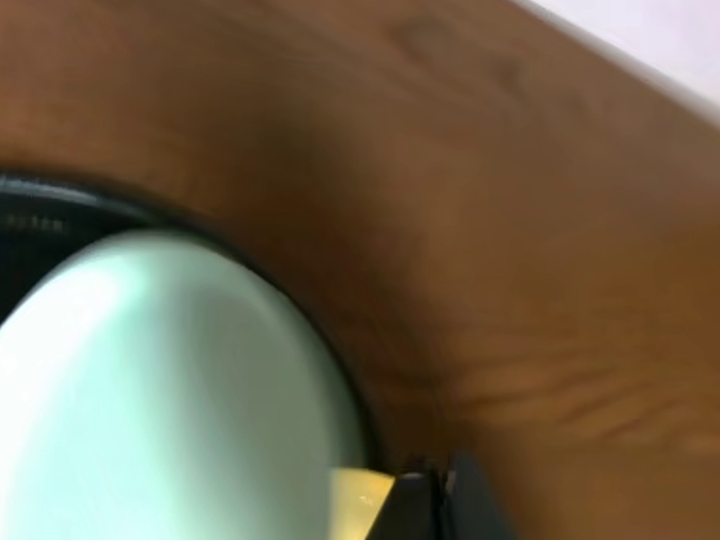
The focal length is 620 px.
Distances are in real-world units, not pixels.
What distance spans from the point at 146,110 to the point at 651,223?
0.418 metres

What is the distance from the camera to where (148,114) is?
1.139 feet

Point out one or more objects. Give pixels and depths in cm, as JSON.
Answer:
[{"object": "yellow plate", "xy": [363, 501], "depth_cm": 30.9}, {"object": "mint-blue plate", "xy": [127, 429], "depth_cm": 28.2}]

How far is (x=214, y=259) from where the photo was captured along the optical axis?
32.3 cm

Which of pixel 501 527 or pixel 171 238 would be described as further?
pixel 171 238

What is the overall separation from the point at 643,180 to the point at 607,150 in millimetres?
48

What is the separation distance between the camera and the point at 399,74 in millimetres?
436

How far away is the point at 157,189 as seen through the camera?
0.338 meters

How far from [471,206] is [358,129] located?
98 mm

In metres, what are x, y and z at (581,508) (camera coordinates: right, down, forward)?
(0.154, 0.166, 0.410)

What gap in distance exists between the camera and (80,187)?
321mm

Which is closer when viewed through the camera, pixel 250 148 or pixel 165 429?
pixel 165 429

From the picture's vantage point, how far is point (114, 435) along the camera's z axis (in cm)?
28.0

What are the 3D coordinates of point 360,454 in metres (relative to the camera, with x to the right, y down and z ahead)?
(0.001, 0.099, 0.332)

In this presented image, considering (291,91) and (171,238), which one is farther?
(291,91)

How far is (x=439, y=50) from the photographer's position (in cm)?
46.0

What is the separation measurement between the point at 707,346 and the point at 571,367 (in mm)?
175

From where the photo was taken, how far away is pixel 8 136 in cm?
31.3
